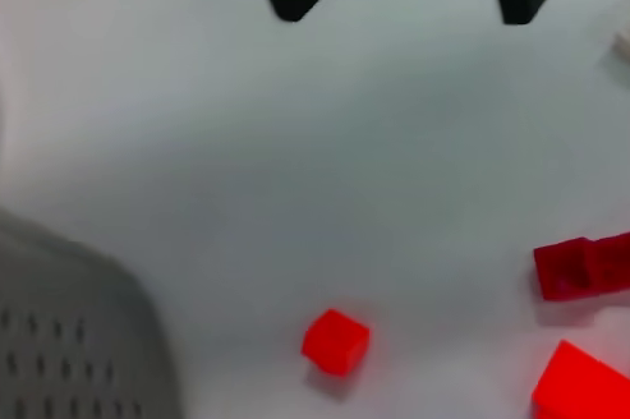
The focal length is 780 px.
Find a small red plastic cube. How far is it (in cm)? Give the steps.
Location: (335, 342)
Opposite edges: (308, 328), (361, 358)
Size in the image = √((361 − 308)² + (358 − 328)²) = 61 px
True size ≈ 2.0 cm
Distance = focal length × true size ÷ size in the image = 780 × 2.0 ÷ 61 = 25.6 cm
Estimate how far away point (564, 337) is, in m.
0.234
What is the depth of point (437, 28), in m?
0.277
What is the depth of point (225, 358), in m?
0.259
